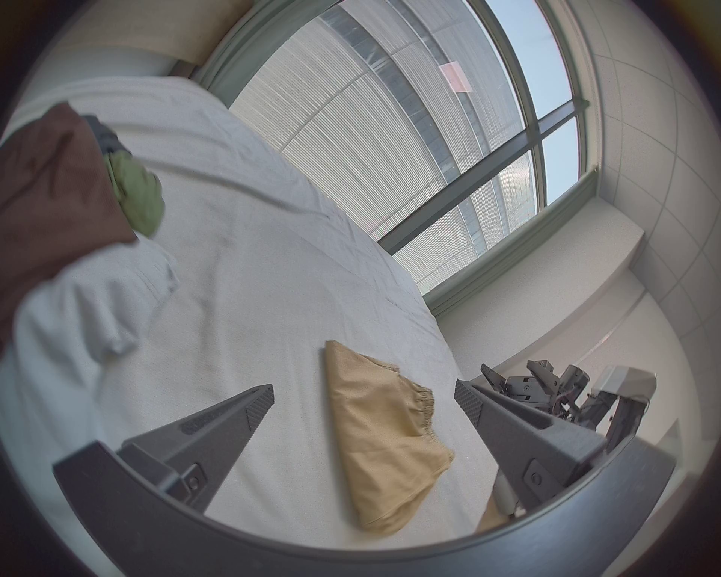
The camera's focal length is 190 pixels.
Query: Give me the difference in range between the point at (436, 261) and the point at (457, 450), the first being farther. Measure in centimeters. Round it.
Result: around 127 cm
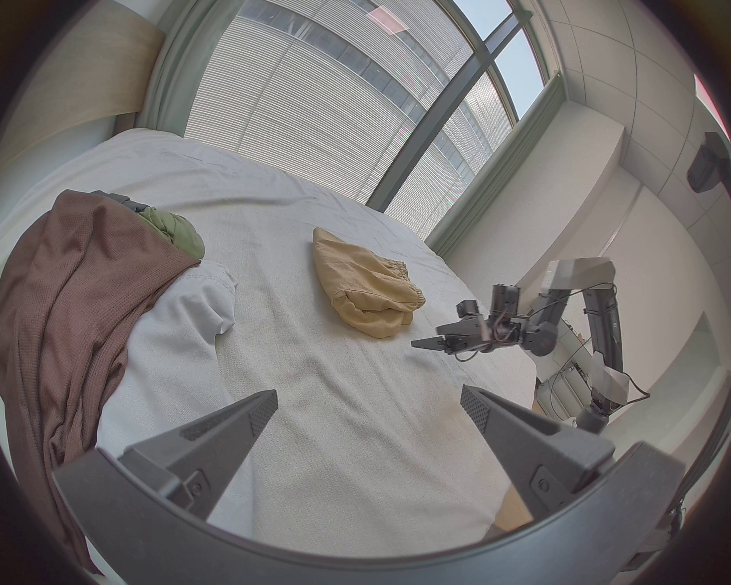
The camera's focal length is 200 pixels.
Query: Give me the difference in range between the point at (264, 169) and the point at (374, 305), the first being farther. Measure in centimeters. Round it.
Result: around 40 cm
